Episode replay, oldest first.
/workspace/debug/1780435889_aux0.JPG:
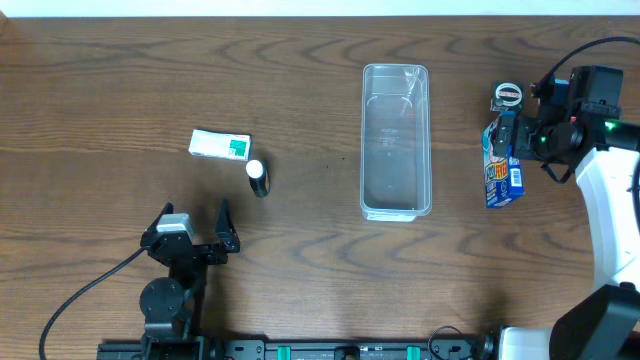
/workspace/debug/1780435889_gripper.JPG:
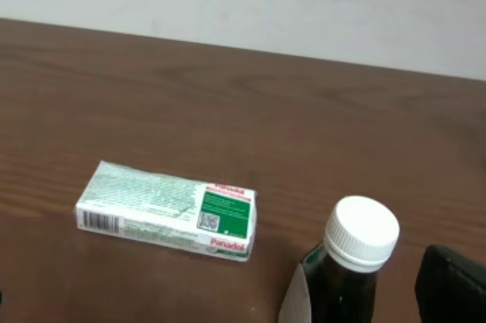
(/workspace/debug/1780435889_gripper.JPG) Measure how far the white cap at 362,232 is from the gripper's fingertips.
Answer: 12.4 centimetres
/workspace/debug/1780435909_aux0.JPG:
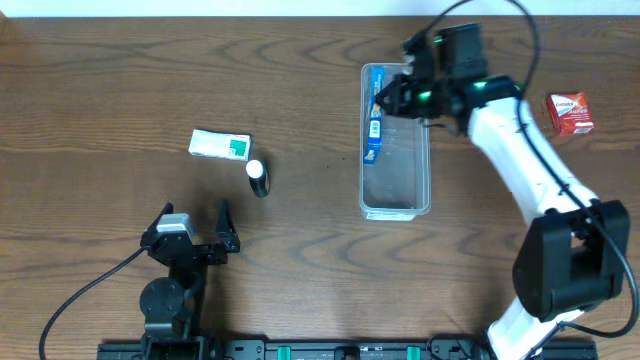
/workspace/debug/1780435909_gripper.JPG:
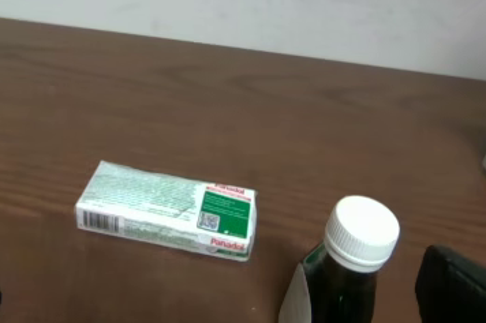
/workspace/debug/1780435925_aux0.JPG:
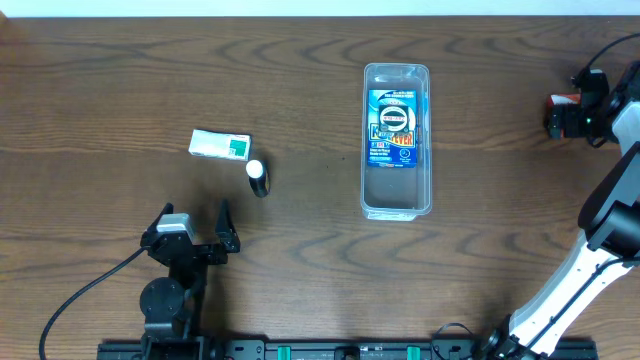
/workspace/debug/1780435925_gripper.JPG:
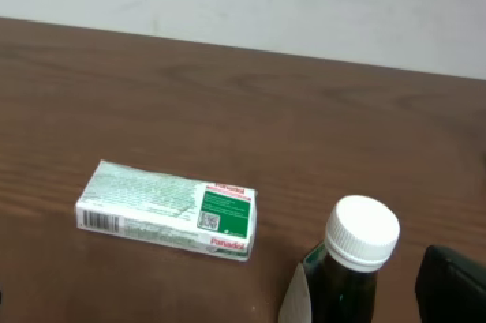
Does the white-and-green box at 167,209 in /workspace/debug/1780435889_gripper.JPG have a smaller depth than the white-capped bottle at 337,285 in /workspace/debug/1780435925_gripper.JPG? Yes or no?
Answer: No
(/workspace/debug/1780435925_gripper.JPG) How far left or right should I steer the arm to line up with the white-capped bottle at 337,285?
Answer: 6.6 centimetres to the right
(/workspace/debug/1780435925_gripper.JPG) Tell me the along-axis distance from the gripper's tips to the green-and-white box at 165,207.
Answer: 17.5 centimetres
